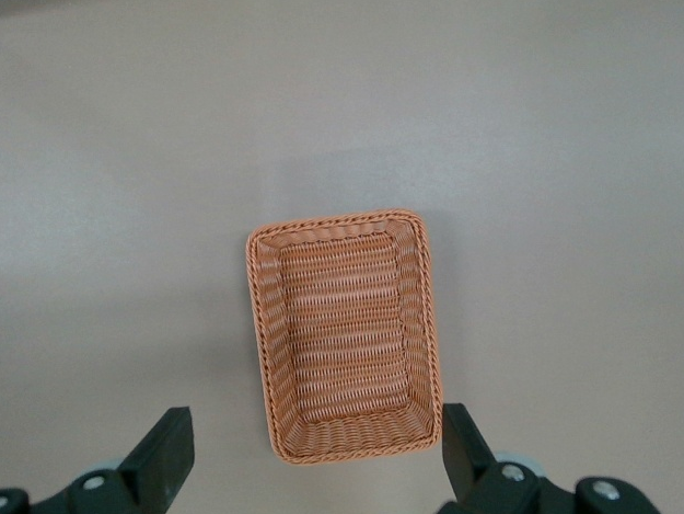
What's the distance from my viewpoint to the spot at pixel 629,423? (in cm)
Estimated at 64.9 centimeters.
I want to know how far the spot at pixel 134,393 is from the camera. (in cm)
64.3 centimeters or so.
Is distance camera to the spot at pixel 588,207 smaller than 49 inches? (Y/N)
Y
